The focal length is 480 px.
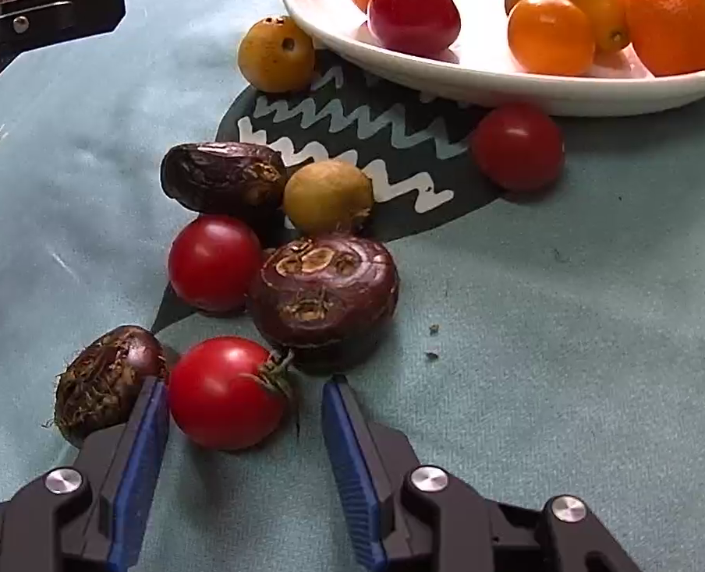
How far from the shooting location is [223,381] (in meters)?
0.110

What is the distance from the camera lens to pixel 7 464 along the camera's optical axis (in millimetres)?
134

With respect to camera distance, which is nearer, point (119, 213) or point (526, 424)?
point (526, 424)

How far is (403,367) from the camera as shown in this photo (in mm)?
131

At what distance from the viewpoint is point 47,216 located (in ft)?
0.687

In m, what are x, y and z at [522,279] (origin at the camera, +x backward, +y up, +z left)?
(-0.136, 0.002, -0.051)

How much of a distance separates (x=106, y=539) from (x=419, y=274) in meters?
0.111

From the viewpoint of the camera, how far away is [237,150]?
14.8 cm

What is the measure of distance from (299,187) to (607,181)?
0.344 ft

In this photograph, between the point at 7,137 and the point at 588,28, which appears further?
the point at 7,137

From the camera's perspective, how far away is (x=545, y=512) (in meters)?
0.076

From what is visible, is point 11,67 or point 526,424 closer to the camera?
point 526,424

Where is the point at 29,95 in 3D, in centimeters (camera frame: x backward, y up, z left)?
(-30.9, 16.1, 26.1)

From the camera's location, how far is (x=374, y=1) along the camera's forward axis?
175 millimetres

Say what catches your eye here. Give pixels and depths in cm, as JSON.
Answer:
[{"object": "wrinkled dark fruit", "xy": [222, 178], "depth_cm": 14.2}, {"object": "red tomato", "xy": [227, 390], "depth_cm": 10.9}, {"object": "rough brown fruit", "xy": [109, 376], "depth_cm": 11.3}, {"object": "red fruit", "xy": [413, 8], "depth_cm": 16.7}, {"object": "brown-purple round fruit", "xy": [324, 291], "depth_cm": 12.3}]

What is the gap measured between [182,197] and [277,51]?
93 mm

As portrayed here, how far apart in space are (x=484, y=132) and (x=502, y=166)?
13mm

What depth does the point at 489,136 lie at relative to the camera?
14.4 centimetres
